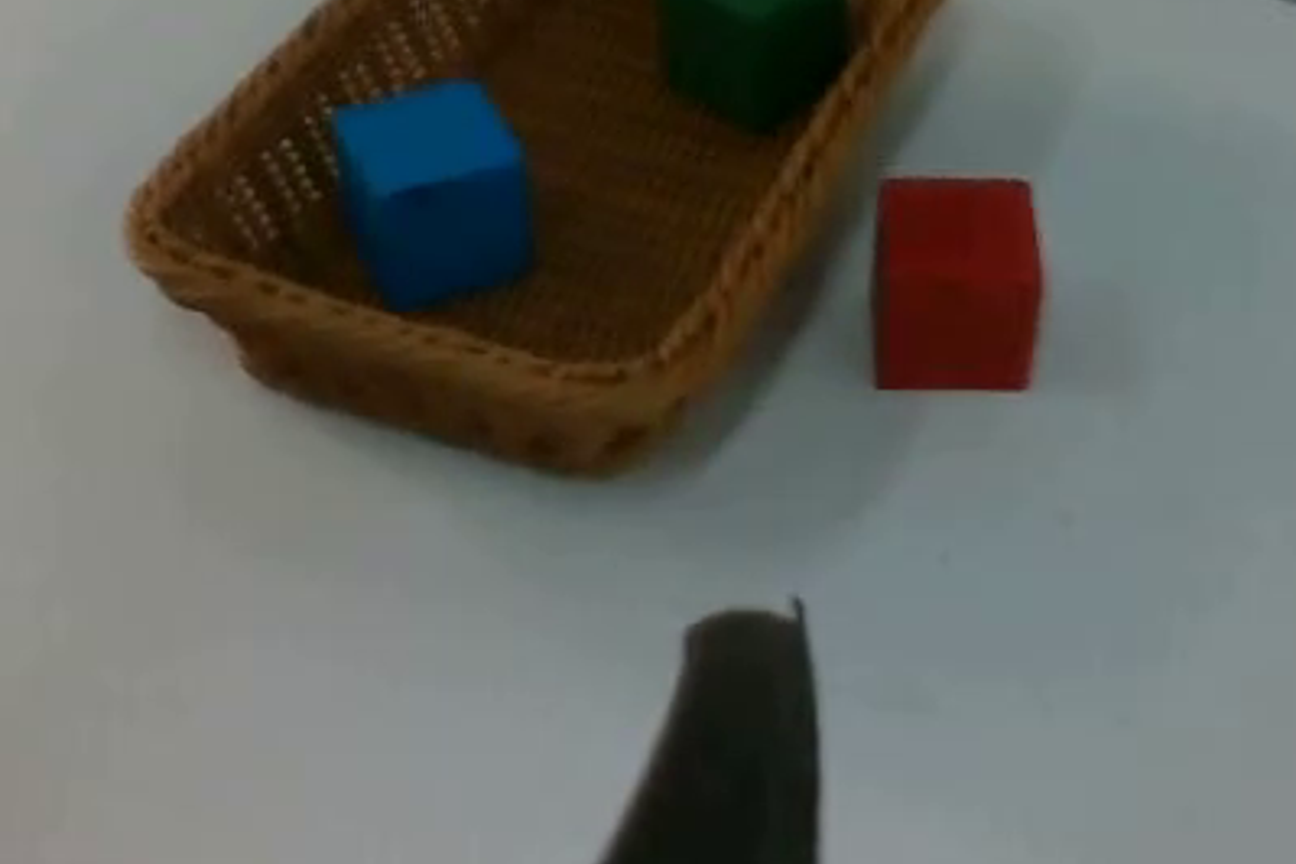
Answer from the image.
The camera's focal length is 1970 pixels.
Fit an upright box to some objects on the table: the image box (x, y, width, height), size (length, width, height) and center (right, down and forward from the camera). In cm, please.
1. red cube: [874, 179, 169, 211], [5.0, 4.4, 5.1], [9.6, -4.3, 62.5] cm

